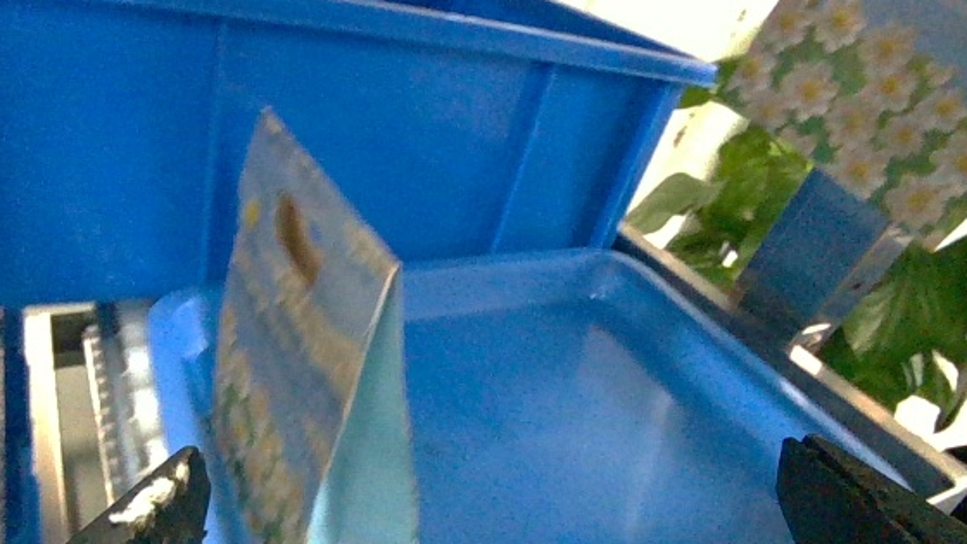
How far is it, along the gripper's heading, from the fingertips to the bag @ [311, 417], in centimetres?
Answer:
10.5cm.
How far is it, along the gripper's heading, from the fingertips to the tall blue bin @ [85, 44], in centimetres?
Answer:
23.6cm.
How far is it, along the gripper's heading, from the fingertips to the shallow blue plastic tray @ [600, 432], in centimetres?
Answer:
23.6cm.
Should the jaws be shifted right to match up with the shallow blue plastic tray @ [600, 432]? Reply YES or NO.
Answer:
YES.
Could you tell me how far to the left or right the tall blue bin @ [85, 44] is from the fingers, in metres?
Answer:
I'd say 0.158m left.
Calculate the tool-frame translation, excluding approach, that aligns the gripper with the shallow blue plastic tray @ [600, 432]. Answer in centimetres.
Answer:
You'd move 8.4cm right and 19.4cm down.
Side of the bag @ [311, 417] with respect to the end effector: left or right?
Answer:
left
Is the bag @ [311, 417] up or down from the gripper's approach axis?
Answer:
It's down in the gripper's frame.
